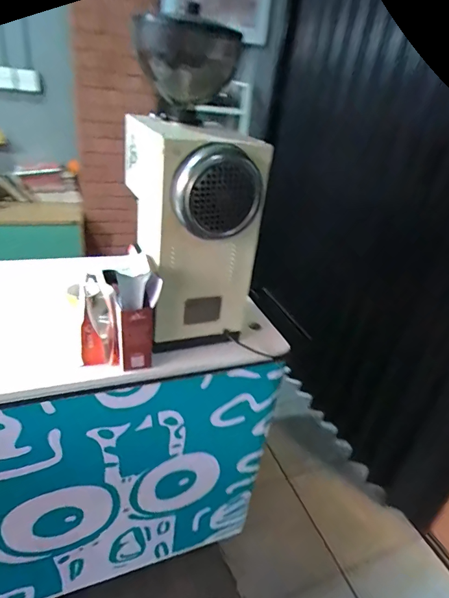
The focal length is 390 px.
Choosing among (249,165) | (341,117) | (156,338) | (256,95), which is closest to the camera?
(249,165)

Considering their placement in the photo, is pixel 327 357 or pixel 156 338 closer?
pixel 156 338

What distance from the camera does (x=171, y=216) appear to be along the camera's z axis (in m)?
0.696

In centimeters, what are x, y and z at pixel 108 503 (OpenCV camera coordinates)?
(-29.0, 51.1, 97.3)

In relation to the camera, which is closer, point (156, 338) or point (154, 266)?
point (154, 266)

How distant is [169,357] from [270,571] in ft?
3.494

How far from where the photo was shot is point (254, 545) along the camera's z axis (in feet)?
4.793

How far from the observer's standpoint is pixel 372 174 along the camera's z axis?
5.017ft

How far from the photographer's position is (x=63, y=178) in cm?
176.0

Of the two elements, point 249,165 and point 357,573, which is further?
point 357,573

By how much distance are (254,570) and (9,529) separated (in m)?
0.917

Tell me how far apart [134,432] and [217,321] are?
0.313m

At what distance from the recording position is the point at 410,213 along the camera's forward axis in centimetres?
144.6

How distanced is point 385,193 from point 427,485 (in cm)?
109.2

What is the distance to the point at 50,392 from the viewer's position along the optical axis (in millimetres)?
753

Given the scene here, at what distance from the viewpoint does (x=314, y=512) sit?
5.023 feet

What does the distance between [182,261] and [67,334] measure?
584 millimetres

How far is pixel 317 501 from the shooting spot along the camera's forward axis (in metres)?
1.556

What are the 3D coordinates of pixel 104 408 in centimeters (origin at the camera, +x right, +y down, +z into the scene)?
(-25.1, 23.0, 82.1)

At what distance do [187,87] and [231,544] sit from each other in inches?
59.45

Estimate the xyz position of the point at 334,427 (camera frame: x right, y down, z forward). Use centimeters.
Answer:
(49.5, 58.0, 174.6)

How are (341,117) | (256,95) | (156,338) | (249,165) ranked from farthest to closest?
(256,95)
(341,117)
(156,338)
(249,165)

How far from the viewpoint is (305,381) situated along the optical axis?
1.778 m
